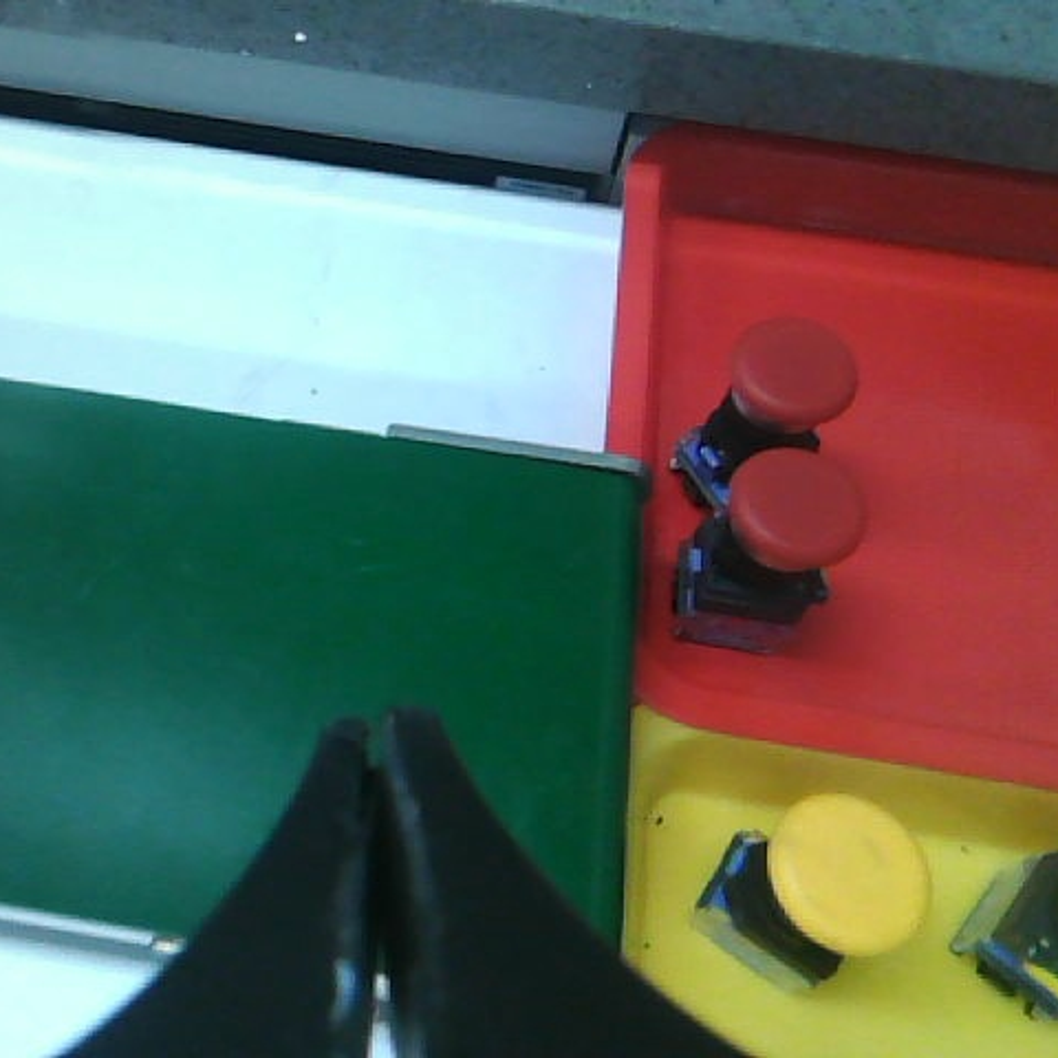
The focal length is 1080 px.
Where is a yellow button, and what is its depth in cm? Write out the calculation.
Pixel: (851, 882)
Edges: (797, 925), (899, 824)
Size in pixels = √((899 - 797)² + (925 - 824)²) = 144 px
Actual size ≈ 3.6 cm
Distance = focal length × actual size / size in pixels = 1080 × 3.6 / 144 = 27.0 cm
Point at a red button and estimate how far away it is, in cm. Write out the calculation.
Pixel: (799, 512)
Edges: (728, 511), (865, 511)
Size in pixels = 865 - 728 = 137 px
Actual size ≈ 3.7 cm
Distance = focal length × actual size / size in pixels = 1080 × 3.7 / 137 = 29.2 cm
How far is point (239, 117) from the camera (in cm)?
46.6
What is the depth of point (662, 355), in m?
0.424
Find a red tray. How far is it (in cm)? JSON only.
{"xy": [940, 660], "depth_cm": 36.5}
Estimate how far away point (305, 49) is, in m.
0.411
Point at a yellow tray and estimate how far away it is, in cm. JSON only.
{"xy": [915, 1001], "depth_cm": 31.7}
